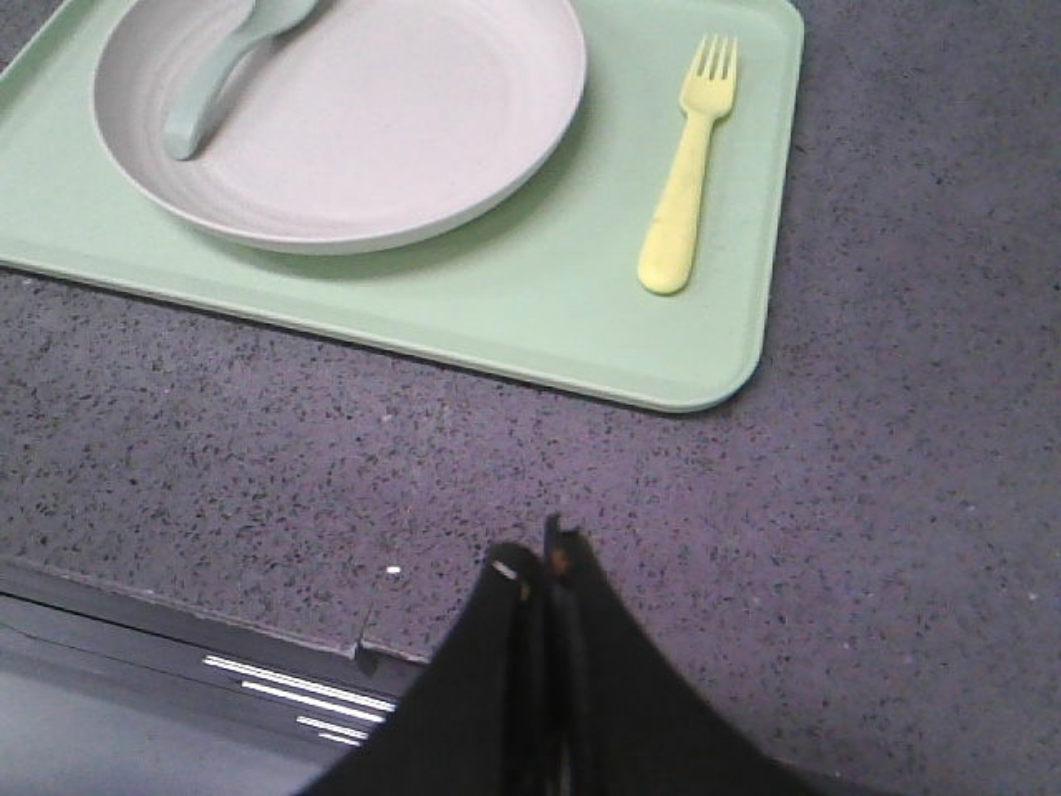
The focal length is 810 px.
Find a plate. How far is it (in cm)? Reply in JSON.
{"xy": [357, 125], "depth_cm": 39.9}
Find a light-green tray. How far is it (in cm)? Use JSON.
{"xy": [496, 322], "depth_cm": 34.1}
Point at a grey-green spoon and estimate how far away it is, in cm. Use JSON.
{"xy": [226, 75], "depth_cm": 39.1}
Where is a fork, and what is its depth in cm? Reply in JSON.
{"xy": [683, 165], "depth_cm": 37.9}
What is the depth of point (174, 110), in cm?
38.1
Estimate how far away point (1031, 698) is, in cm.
26.6
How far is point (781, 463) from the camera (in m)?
0.309
